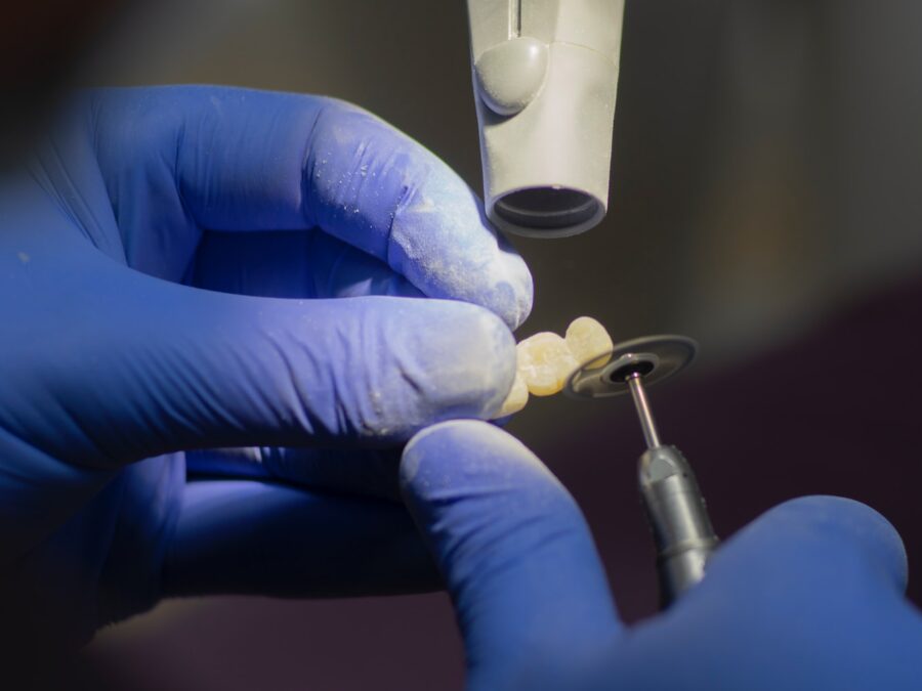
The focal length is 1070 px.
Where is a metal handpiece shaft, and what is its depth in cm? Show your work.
Pixel: (643, 412)
Endpoints: (632, 374), (655, 447)
Apparent size = sqrt((655 - 632)^2 + (447 - 374)^2) = 77 px
Physical size ≈ 1.2 cm
Distance = focal length * physical size / apparent size = 1070 * 1.2 / 77 = 16.7 cm
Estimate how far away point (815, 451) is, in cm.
25.3
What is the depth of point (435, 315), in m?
0.17
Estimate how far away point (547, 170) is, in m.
0.18
